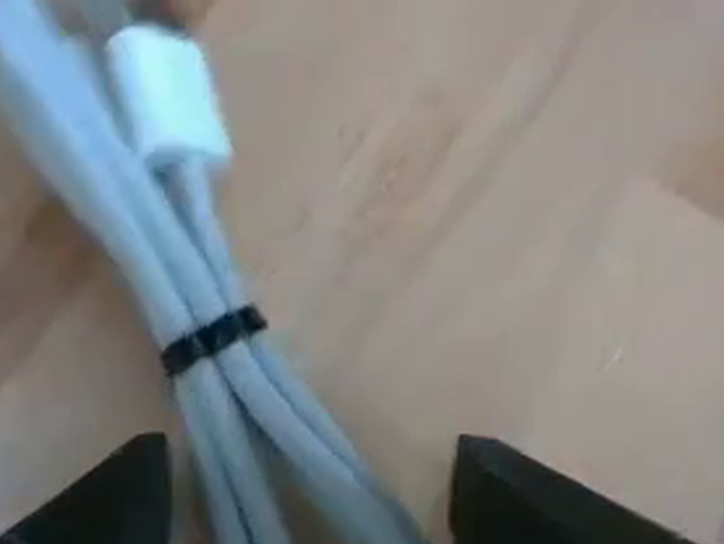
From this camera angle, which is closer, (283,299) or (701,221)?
(283,299)

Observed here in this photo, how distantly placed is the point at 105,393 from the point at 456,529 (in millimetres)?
46

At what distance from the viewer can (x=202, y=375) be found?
0.095m

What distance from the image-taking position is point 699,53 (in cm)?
16.0

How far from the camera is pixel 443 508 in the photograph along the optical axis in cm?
11.4

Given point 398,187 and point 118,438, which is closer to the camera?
point 118,438

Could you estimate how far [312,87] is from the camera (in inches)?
5.15

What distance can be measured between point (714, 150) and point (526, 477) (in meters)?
0.084

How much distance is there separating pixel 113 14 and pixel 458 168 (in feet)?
0.188

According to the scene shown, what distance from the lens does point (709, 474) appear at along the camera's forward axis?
13.0 centimetres

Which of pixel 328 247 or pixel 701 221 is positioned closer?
pixel 328 247

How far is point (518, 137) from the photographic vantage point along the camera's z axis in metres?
0.141

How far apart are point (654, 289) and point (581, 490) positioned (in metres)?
0.057

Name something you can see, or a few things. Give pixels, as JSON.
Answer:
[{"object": "short white cable", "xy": [202, 372]}]

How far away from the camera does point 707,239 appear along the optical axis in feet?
0.479

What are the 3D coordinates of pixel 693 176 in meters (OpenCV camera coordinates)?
(0.054, -0.015, 0.150)

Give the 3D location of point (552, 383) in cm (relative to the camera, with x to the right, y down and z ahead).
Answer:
(2.7, 1.6, 12.7)

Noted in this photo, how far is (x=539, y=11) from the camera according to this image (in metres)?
0.151
